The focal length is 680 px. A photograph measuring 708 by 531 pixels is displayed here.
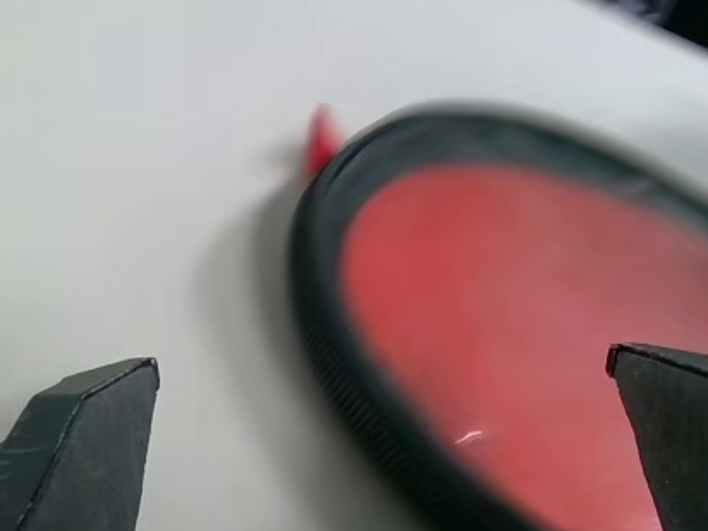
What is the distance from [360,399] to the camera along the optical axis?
0.136m

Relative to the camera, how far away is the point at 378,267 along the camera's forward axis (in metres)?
0.177

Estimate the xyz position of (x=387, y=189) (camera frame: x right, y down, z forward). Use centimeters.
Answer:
(1.0, -2.3, 20.6)

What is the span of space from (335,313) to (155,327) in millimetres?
40

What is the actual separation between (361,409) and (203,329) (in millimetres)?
41

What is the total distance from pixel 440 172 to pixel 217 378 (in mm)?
115

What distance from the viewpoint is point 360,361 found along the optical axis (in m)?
0.138

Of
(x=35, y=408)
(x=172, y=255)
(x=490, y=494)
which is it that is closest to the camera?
(x=35, y=408)

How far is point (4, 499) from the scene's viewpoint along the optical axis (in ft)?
0.200

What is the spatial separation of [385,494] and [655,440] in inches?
2.25

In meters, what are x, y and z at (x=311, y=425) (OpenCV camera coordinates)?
(-0.009, 0.034, 0.141)

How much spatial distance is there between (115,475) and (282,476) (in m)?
0.053

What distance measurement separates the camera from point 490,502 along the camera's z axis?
120 mm

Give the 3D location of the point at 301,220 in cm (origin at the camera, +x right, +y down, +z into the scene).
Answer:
(-1.3, -1.1, 17.3)

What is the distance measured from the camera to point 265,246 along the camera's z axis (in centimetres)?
18.1

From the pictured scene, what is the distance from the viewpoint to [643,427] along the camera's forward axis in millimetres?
98

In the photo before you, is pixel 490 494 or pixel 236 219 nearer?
pixel 490 494

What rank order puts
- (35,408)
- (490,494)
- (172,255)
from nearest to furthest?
(35,408) → (490,494) → (172,255)

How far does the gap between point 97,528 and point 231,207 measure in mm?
125

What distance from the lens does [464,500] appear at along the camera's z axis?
0.121 metres

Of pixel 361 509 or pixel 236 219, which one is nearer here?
pixel 361 509

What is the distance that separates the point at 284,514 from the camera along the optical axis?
12.3 cm
